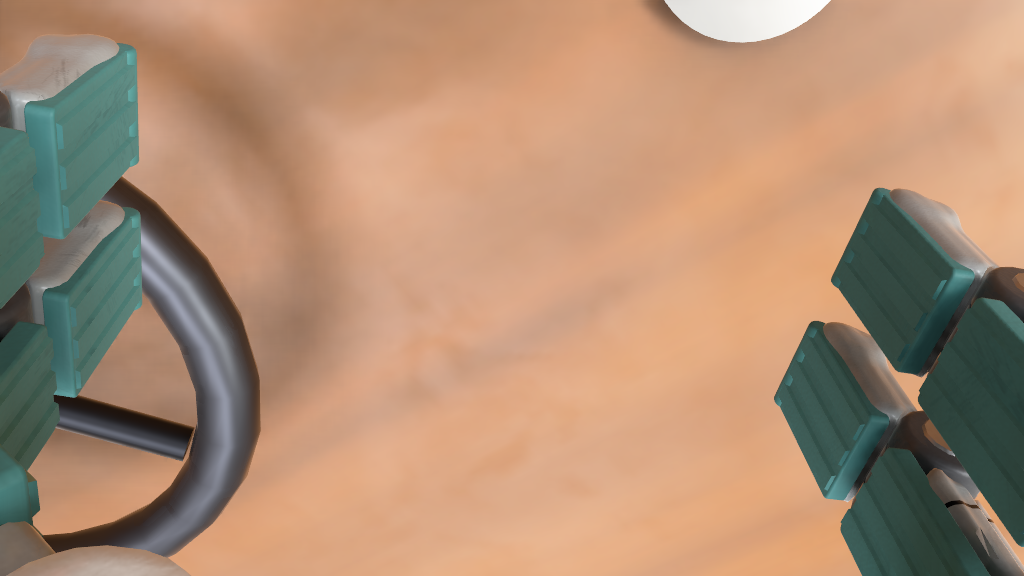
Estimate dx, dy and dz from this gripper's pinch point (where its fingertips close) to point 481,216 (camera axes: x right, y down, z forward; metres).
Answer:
(-0.005, -0.010, 0.063)

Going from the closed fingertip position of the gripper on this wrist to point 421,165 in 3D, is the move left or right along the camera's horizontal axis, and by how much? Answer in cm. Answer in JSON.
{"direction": "left", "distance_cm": 1.9}

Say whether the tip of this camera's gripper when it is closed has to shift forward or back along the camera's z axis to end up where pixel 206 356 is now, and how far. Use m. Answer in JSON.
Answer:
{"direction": "forward", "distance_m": 0.025}

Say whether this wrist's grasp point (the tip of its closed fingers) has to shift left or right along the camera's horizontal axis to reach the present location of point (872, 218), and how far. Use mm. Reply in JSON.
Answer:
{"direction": "right", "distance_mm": 63}

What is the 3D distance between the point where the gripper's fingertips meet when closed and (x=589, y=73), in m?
0.063

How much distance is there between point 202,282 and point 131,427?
4.5 cm

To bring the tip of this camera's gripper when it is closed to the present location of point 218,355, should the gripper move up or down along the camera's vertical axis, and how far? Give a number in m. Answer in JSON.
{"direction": "down", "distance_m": 0.022}

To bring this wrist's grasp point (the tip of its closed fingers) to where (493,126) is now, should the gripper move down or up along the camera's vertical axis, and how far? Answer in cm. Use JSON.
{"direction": "up", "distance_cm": 3.0}

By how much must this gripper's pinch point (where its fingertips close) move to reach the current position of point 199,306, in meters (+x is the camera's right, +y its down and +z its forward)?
(-0.060, 0.011, 0.020)

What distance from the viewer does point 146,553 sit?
5.4cm

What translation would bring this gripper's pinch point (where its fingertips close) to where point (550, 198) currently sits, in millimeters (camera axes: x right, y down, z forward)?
(12, -14, 60)

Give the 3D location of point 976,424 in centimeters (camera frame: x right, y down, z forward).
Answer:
(6.2, 1.8, 11.3)

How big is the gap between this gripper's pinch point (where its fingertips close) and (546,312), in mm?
81

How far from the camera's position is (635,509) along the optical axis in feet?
0.882

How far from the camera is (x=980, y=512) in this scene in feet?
0.404

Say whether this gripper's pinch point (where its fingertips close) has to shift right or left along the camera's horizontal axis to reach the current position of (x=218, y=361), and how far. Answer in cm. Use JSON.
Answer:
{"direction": "left", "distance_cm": 5.8}

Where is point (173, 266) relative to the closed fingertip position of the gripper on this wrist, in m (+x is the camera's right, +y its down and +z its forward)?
(-0.063, 0.003, 0.016)

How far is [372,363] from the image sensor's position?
23.5 cm
